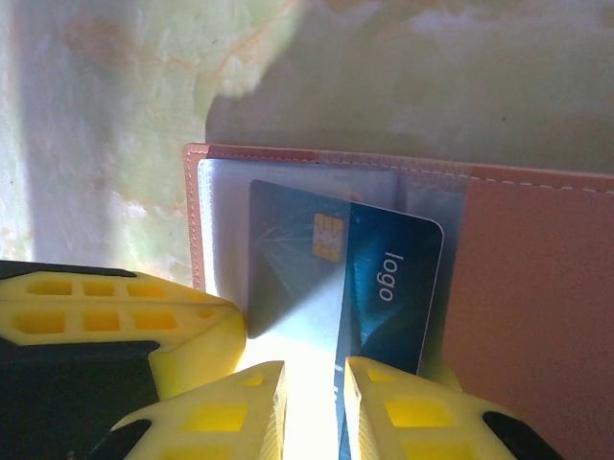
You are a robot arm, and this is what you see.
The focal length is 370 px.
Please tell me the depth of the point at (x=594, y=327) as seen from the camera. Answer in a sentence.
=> The distance from the camera to the point at (x=594, y=327) comes out to 7 cm.
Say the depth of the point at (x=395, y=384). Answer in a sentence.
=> The camera is separated from the point at (x=395, y=384) by 7 cm.
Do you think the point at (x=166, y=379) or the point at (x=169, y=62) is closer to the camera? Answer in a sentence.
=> Of the point at (x=166, y=379) and the point at (x=169, y=62), the camera is closer to the point at (x=166, y=379).
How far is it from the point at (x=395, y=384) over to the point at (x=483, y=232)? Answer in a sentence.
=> The vector from the point at (x=395, y=384) to the point at (x=483, y=232) has a length of 4 cm.
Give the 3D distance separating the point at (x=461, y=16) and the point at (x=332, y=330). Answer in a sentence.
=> Measured in 3D, the distance from the point at (x=461, y=16) to the point at (x=332, y=330) is 8 cm.
